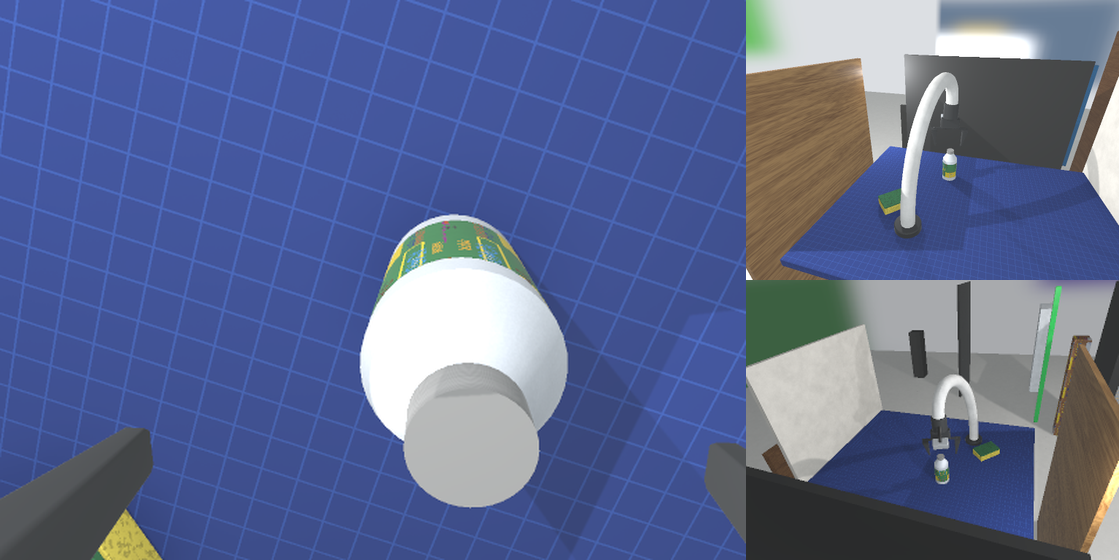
closest to lens, the bottle located at (x=463, y=360) or pixel (x=108, y=314) = The bottle located at (x=463, y=360).
pixel (x=476, y=14) observed depth = 8.6 inches.
pixel (x=717, y=395) camera range = 9.9 inches.
the bottle located at (x=463, y=360) → pixel (x=329, y=112) length = 5.7 inches.
dist pixel (x=650, y=307) to pixel (x=717, y=395) = 2.2 inches.
camera depth of pixel (x=708, y=92) = 8.5 inches.
pixel (x=591, y=85) z distance from camera = 8.7 inches.
